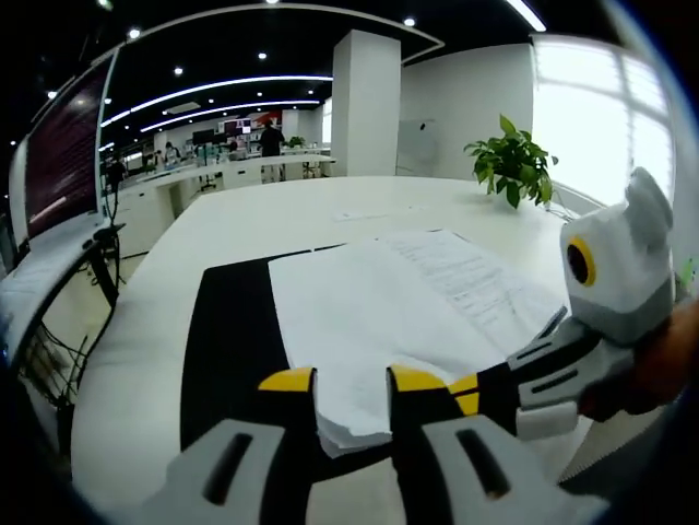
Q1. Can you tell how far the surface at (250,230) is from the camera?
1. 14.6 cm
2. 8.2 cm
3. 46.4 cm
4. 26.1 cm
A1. 3

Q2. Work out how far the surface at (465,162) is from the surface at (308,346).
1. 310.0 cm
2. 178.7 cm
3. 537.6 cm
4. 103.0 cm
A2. 1

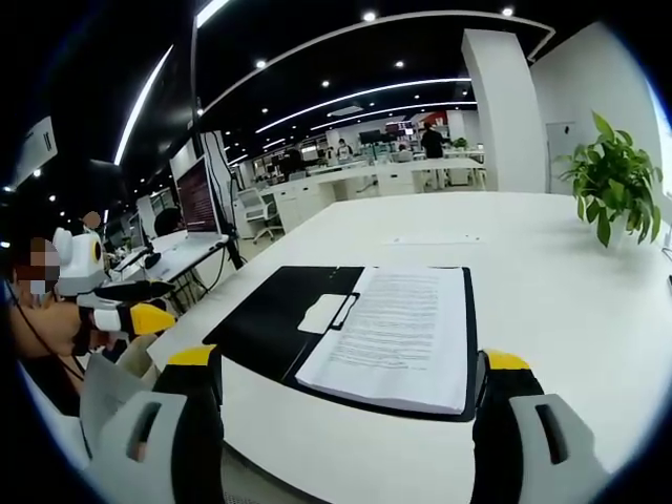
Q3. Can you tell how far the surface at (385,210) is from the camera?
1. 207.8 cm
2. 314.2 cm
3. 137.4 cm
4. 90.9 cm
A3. 4

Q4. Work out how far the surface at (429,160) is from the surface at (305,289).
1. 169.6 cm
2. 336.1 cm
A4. 2

